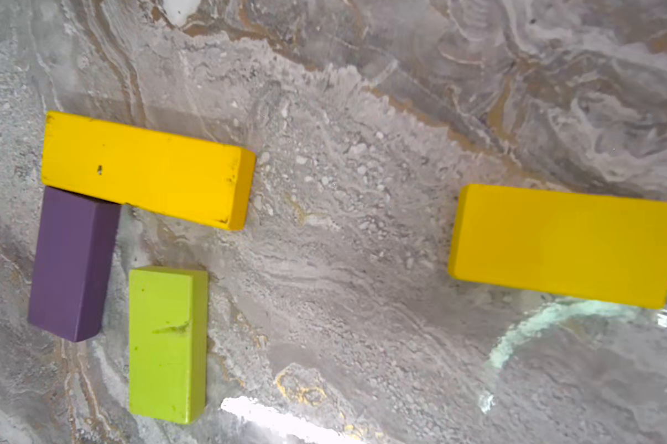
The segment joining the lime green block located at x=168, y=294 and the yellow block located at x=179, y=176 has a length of 0.04 metres.
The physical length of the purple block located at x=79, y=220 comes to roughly 0.06 metres.
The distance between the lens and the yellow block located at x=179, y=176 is 0.14 metres.
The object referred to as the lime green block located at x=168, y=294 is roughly 0.06 metres long.
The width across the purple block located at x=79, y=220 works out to 0.03 metres.
